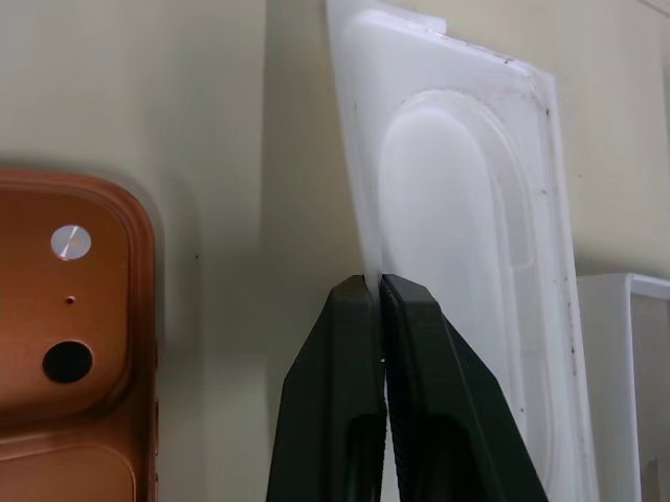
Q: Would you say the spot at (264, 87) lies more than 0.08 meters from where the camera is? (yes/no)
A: Yes
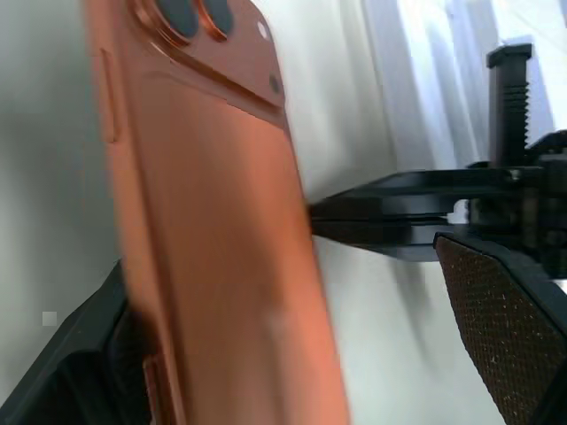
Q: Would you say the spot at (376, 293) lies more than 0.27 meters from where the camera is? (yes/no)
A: No
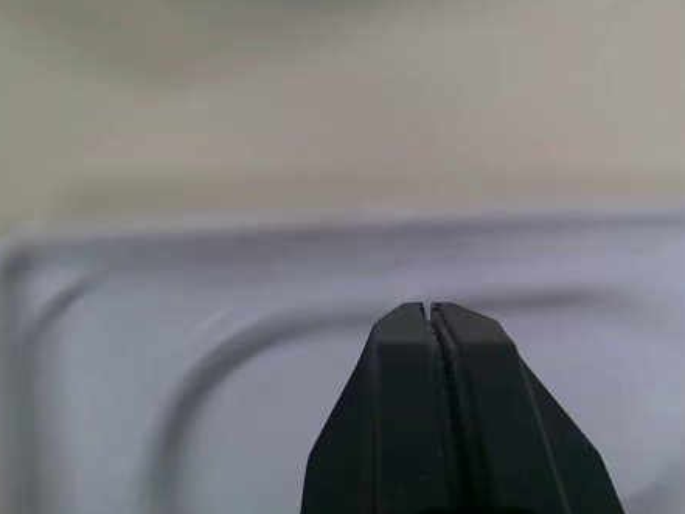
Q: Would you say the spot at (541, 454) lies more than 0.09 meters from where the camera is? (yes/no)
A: No
